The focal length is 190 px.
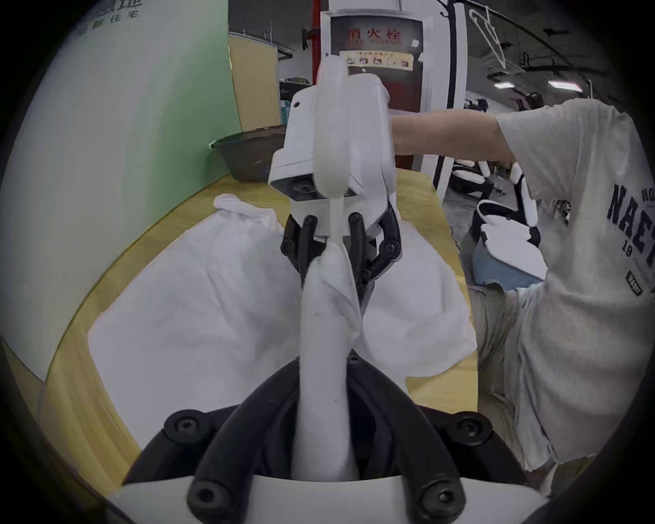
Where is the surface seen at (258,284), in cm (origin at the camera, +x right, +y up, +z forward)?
(-9.8, -3.0, 26.0)

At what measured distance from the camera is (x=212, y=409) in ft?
0.455

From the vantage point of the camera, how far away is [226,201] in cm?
42.4

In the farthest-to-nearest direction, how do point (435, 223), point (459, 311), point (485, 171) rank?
1. point (485, 171)
2. point (435, 223)
3. point (459, 311)

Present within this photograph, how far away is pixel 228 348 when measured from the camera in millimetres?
192

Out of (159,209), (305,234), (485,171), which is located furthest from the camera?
(485,171)

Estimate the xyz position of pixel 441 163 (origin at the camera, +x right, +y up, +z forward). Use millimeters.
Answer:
(376, 329, 515)

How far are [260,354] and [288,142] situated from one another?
0.203 metres

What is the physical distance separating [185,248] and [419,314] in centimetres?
43.7

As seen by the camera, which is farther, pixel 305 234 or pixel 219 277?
pixel 219 277

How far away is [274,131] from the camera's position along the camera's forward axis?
66.4cm

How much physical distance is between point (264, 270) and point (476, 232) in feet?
5.951

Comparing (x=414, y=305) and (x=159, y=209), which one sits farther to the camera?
(x=159, y=209)

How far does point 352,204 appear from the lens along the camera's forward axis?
0.127 meters

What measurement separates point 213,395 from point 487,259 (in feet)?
4.535

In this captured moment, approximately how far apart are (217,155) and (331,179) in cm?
73.0

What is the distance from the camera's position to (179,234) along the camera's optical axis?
37.5 centimetres

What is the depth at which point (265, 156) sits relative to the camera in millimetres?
480

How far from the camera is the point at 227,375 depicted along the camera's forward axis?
170 mm

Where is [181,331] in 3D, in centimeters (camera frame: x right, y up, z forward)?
(-19.9, -9.3, 20.4)

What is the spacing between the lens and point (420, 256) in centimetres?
29.2

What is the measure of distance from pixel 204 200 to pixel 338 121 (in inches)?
22.46

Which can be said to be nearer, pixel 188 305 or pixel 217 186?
pixel 188 305
